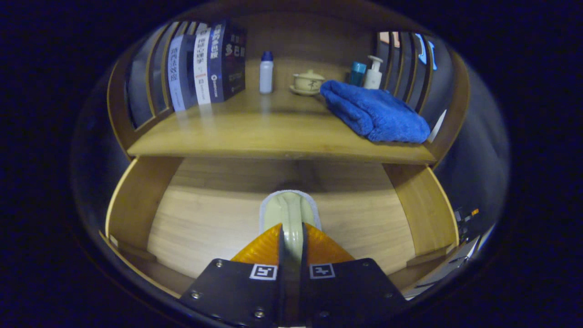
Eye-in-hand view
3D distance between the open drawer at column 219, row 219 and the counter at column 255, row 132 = 16 cm
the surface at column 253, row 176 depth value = 27 cm
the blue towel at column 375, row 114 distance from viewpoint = 15 cm
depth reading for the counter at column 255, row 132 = 18 cm
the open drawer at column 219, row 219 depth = 20 cm
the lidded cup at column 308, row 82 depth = 28 cm
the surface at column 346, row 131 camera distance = 20 cm
